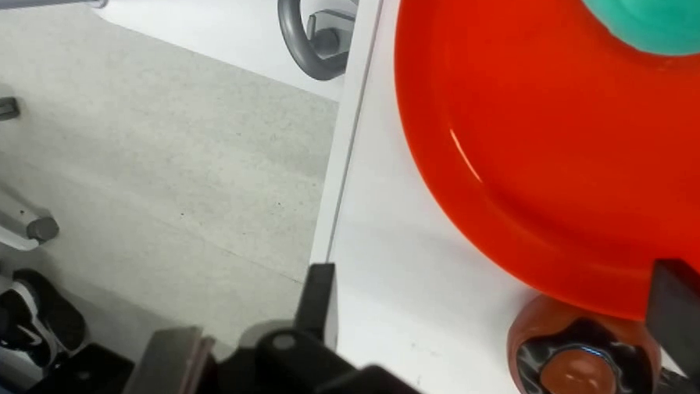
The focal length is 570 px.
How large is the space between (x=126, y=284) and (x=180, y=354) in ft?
5.477

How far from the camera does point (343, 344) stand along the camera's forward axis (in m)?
0.306

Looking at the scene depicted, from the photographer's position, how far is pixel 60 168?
1.585 m

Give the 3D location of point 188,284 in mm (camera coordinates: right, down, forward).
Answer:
(-425, 232, 1541)

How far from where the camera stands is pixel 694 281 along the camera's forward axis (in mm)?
136

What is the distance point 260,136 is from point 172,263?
488 mm

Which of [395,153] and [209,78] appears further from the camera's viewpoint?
[209,78]

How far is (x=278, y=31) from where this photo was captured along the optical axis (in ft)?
2.206

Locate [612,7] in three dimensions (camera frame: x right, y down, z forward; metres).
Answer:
(0.081, -0.059, 0.175)

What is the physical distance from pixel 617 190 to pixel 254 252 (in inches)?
49.10

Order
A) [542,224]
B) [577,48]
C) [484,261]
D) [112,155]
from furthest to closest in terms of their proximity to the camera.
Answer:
[112,155] → [484,261] → [542,224] → [577,48]

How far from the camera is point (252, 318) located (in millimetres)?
1491

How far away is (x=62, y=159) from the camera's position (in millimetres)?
1567

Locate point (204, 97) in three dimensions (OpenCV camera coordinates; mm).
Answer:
(-320, -220, 1304)

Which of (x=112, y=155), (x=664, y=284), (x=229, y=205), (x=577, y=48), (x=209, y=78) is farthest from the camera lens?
(x=112, y=155)

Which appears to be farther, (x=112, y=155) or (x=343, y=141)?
(x=112, y=155)

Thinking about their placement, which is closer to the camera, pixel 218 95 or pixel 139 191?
pixel 218 95

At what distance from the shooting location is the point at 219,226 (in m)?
1.423

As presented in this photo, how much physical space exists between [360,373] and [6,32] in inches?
66.04

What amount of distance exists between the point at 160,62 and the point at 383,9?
1.187 metres

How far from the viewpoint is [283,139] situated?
4.123ft

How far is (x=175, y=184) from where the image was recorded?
1.433m

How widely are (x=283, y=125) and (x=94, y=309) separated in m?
0.939
